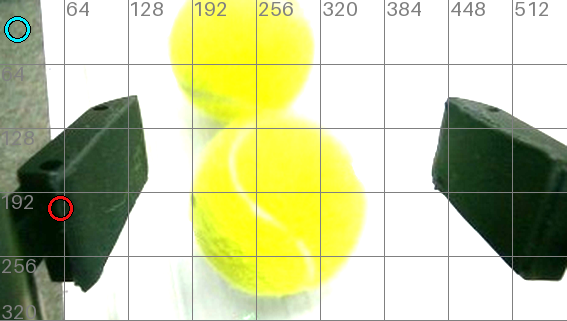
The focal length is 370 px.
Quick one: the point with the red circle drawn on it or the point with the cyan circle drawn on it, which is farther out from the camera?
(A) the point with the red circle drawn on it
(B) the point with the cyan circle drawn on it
B
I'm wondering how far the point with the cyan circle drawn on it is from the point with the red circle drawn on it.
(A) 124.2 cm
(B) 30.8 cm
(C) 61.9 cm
A
